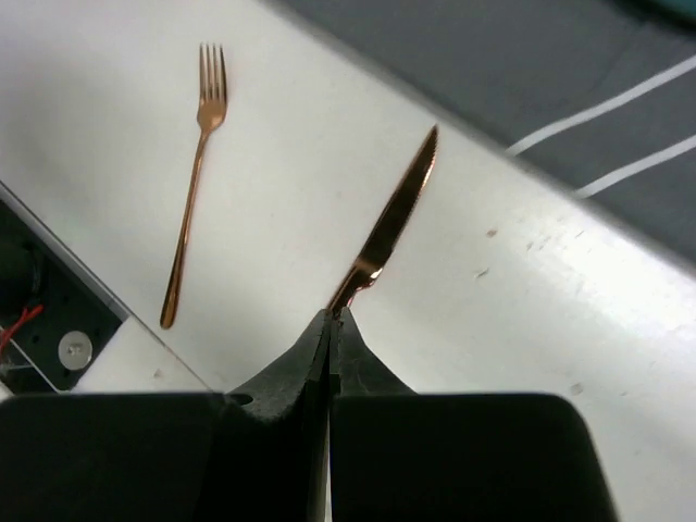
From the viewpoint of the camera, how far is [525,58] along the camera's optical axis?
0.903 feet

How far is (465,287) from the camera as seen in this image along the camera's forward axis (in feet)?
0.90

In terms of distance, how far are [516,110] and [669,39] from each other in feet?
0.32

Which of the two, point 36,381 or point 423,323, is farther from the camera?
point 36,381

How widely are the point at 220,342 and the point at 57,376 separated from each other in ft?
0.45

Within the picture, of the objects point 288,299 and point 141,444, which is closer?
point 141,444

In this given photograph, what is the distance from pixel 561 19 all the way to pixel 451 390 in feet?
0.82

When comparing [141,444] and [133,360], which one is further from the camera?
[133,360]

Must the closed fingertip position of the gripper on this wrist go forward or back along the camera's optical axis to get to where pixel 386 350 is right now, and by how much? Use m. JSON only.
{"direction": "forward", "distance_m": 0.132}

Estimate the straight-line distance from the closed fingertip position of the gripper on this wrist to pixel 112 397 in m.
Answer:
0.12

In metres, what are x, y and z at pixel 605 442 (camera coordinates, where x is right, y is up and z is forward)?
(0.150, -0.104, 0.249)

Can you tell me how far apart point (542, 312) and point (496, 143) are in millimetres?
111

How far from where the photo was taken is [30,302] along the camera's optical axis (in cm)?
32.9

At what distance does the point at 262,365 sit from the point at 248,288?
5.5cm

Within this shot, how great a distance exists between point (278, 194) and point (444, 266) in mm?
127

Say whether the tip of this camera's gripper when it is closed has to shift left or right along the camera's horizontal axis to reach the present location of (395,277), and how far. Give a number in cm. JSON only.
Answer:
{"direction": "right", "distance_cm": 3.5}

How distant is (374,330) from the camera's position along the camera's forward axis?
284 millimetres

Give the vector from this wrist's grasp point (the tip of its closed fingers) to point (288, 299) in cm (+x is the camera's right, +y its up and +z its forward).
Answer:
(-3.7, -0.5, 15.0)

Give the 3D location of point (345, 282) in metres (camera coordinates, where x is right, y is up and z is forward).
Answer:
(-0.003, -0.012, 0.291)

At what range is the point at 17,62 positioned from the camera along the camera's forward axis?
36.9 cm

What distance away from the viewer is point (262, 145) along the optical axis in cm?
31.5

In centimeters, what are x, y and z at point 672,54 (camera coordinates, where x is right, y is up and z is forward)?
(19.6, 12.7, 25.8)

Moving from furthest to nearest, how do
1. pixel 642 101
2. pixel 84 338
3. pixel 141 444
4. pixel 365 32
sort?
pixel 84 338 → pixel 365 32 → pixel 642 101 → pixel 141 444

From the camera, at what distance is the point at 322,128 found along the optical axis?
30.6 centimetres

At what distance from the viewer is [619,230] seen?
25.9cm

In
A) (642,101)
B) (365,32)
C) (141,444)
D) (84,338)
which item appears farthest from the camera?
(84,338)

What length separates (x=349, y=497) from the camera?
29 millimetres
